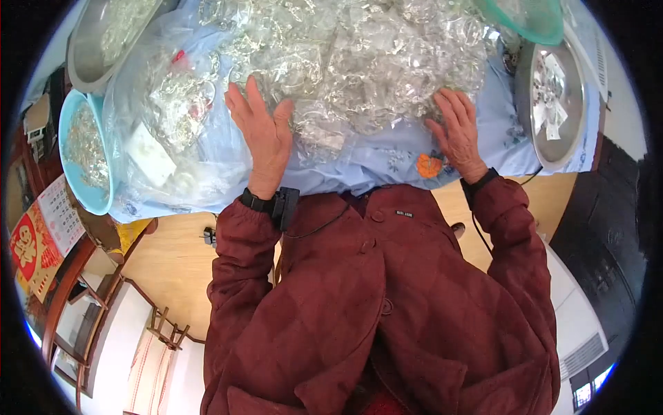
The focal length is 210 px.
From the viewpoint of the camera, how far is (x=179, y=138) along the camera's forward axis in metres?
0.296

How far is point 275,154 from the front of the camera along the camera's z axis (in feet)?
0.928

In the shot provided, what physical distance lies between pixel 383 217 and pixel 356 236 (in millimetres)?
63

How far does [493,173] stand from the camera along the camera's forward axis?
29.1cm

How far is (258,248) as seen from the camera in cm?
31.0

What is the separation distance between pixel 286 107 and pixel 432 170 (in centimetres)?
28.5

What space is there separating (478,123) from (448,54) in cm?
17.3

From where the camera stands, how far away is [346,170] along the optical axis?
359mm

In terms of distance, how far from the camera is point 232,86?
0.853 ft

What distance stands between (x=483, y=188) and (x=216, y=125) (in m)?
0.473

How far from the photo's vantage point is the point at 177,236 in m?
1.347

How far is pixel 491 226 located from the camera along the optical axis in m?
0.279

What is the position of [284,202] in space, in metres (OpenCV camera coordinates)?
(-0.071, -0.006, 0.319)

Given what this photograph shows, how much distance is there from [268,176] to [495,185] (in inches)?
14.32

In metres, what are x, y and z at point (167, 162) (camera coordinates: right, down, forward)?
(-0.310, -0.084, 0.310)

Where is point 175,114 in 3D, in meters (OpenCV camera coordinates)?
(-0.275, -0.162, 0.274)

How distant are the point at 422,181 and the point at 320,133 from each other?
0.229 meters

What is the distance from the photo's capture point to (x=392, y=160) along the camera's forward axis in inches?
14.58
